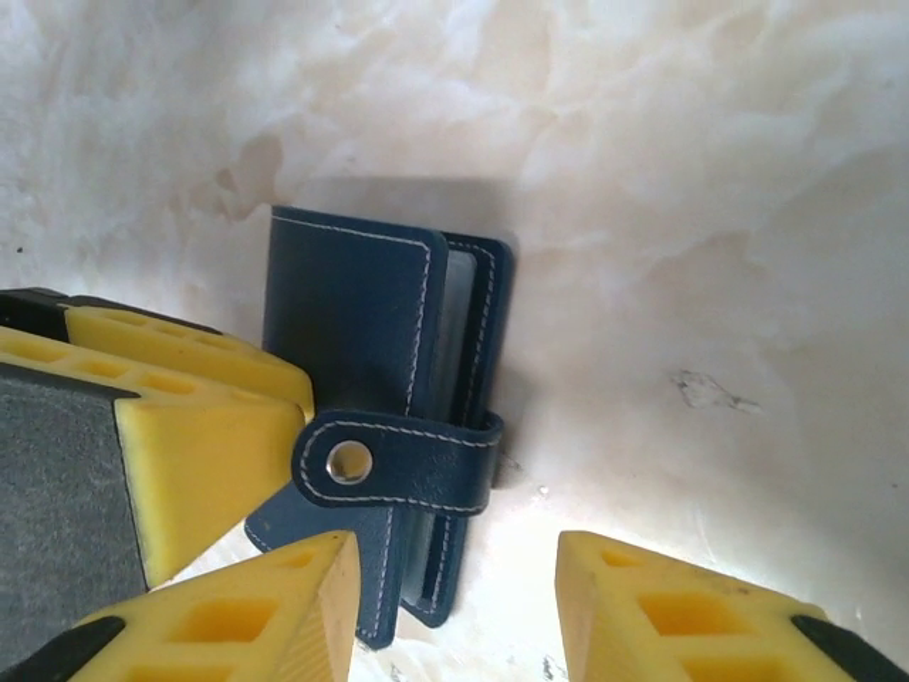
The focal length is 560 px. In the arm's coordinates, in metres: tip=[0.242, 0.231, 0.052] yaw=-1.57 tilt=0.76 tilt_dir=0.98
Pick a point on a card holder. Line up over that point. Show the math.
Card holder: pixel (389, 311)
Going straight down, the gripper lands at: (575, 491)
Gap right in the image ≈ -0.035 m
Gap up in the image ≈ 0.041 m
Image right, in the arm's axes = (cos(yaw), sin(yaw)) = (cos(-1.57), sin(-1.57)) = (0.001, -1.000)
Image up, in the arm's axes = (-sin(yaw), cos(yaw)) = (1.000, 0.001)
Move = gap right * image right + gap up * image up = -0.035 * (0.001, -1.000) + 0.041 * (1.000, 0.001) = (0.041, 0.035) m
Goal = tip + move = (0.242, 0.231) + (0.041, 0.035) = (0.283, 0.266) m
Distance to move = sqrt(0.041^2 + 0.035^2) = 0.054 m
Lined up to begin with (within 0.02 m)? 0.054 >= 0.02, so no
